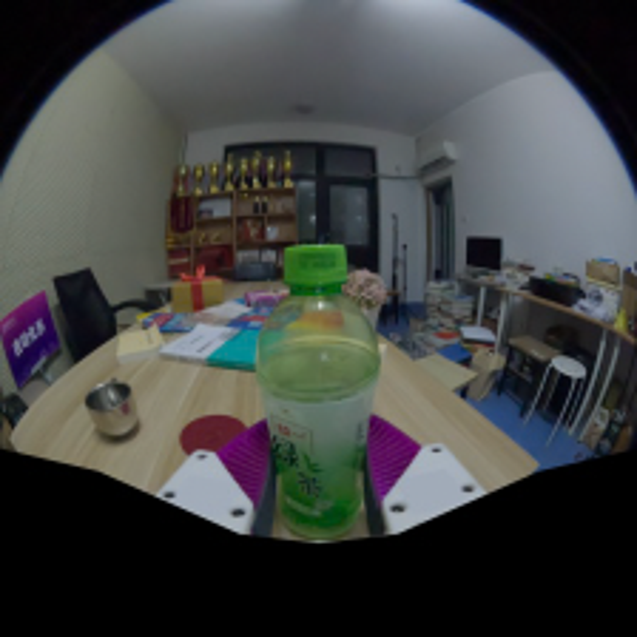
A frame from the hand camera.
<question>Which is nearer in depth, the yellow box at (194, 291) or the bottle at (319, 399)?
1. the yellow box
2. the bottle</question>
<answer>2. the bottle</answer>
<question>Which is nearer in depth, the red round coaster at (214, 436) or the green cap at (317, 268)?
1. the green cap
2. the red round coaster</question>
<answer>1. the green cap</answer>
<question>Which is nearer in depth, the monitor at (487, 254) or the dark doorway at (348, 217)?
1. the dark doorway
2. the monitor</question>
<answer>2. the monitor</answer>
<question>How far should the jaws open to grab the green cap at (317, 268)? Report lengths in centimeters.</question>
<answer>2.4 centimeters.</answer>
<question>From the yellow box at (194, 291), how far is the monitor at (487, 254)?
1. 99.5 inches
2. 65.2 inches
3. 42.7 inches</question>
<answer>1. 99.5 inches</answer>
